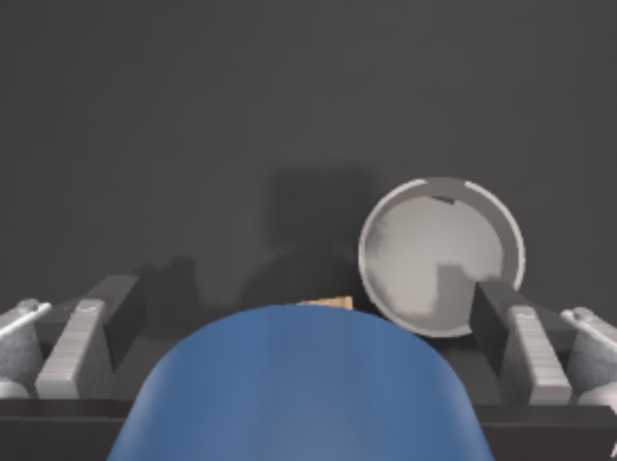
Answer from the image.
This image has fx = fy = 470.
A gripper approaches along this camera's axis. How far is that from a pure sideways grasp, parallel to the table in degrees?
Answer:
75°
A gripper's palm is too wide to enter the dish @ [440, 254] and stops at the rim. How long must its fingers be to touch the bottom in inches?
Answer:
0.7 in
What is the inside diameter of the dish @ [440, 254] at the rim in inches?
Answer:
2.3 in
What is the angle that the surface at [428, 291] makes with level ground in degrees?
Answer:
0°
